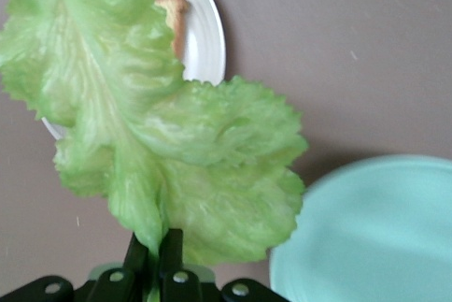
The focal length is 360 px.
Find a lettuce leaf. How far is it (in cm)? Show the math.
Pixel: (192, 155)
Opposite edges: (9, 1), (287, 238)
Size in the image = sqrt((287 - 9)^2 + (238 - 1)^2) = 365 px
Actual size: about 14.8 cm
Depth = focal length * actual size / size in the image = 360 * 14.8 / 365 = 14.6 cm
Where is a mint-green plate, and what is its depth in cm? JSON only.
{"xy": [379, 260], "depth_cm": 28.3}
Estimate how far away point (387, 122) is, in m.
0.277
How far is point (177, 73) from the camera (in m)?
0.134
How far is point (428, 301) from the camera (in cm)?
27.4
